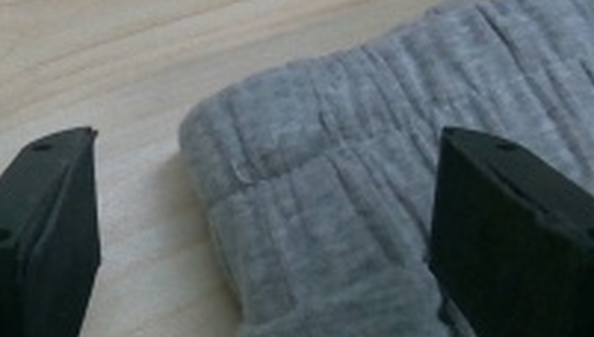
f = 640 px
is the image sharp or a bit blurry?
a bit blurry
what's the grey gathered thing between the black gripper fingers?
garment with an elastic waistband
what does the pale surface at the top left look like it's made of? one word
wood
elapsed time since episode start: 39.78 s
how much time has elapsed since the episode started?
39.78 s
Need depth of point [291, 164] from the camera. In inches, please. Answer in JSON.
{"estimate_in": 4.5}
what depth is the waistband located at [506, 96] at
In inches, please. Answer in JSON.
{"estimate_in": 5.5}
